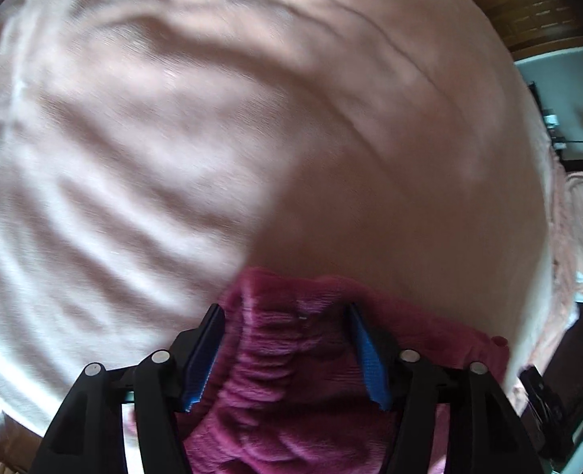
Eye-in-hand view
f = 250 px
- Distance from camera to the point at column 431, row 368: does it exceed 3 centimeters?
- yes
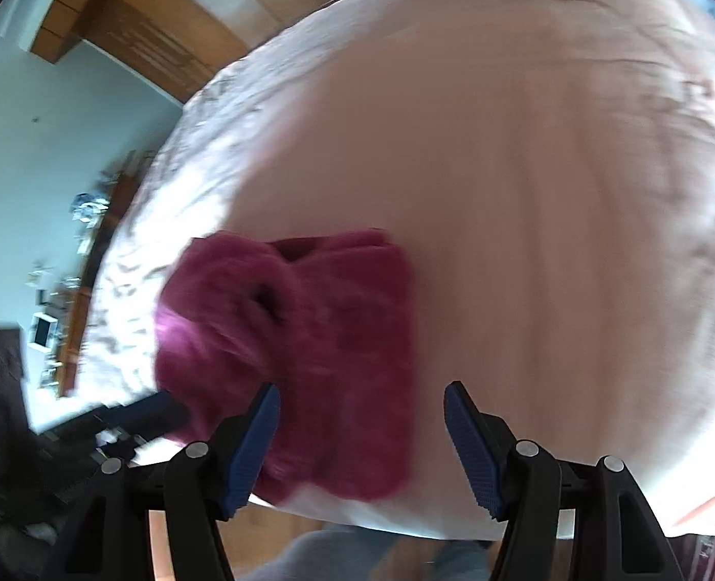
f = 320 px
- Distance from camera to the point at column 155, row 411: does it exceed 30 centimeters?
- no
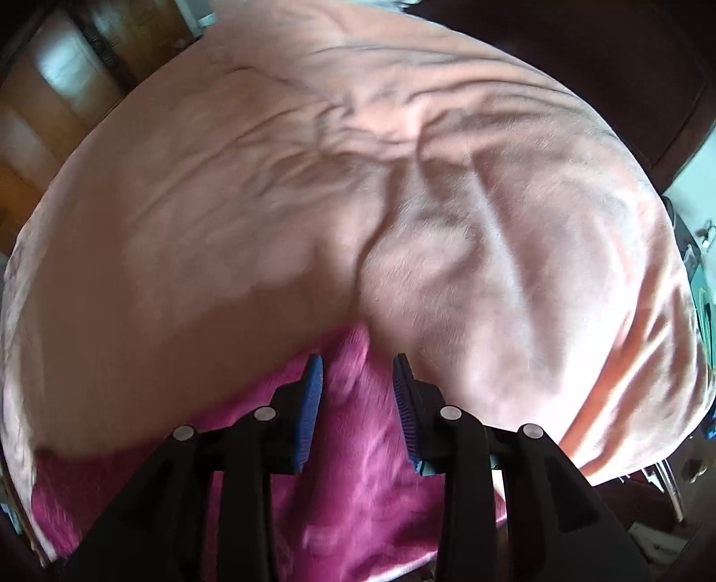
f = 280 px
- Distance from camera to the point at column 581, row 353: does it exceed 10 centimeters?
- yes
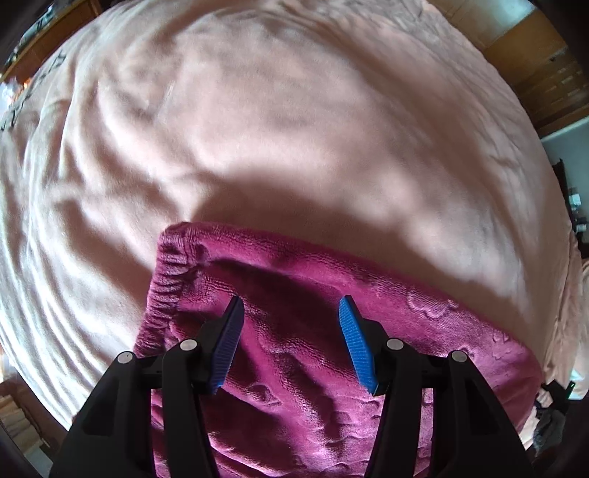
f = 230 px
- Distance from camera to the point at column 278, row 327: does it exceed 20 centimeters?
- no
